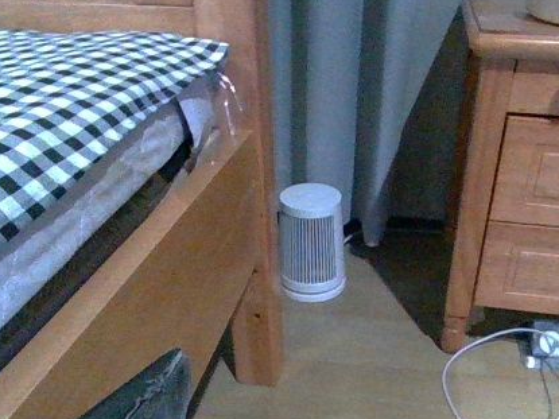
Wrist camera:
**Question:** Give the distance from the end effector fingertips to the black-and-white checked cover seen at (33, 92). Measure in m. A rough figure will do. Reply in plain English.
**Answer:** The fingertips are 0.34 m from the black-and-white checked cover seen at (33, 92).

